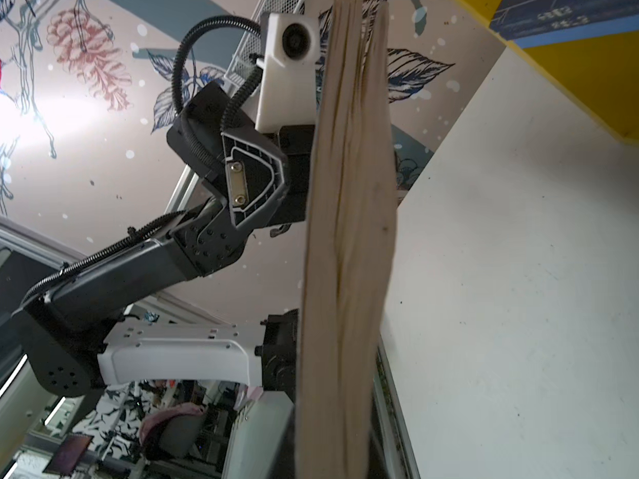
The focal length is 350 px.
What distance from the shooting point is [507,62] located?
518 mm

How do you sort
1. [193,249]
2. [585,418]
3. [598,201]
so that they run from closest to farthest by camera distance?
[585,418]
[598,201]
[193,249]

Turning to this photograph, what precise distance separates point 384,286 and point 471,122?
1.798 feet

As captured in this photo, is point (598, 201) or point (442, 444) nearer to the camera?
point (598, 201)

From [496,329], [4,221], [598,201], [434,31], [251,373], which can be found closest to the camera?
[598,201]

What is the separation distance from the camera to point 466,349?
1.153 ft

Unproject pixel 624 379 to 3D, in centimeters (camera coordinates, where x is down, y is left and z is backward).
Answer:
(8.4, -19.6, -22.2)

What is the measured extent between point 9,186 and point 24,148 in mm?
86

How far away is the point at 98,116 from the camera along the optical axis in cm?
64.4

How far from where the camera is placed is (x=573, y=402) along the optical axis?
0.244 metres

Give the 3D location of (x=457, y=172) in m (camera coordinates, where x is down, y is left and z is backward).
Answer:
(-0.097, -0.210, -0.516)

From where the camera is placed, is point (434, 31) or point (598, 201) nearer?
point (598, 201)

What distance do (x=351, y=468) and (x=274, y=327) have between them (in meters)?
0.412

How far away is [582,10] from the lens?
0.550 ft

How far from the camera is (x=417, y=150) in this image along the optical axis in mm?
682

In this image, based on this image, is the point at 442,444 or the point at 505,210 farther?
the point at 505,210

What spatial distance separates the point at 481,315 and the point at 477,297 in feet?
0.066

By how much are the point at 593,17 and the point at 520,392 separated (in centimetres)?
25.0

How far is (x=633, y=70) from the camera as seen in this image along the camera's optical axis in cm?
25.9

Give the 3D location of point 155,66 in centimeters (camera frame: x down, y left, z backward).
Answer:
(-29.1, 29.3, -61.3)

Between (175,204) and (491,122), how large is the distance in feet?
1.868

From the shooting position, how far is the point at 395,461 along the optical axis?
375mm

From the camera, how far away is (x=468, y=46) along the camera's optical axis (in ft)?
1.994
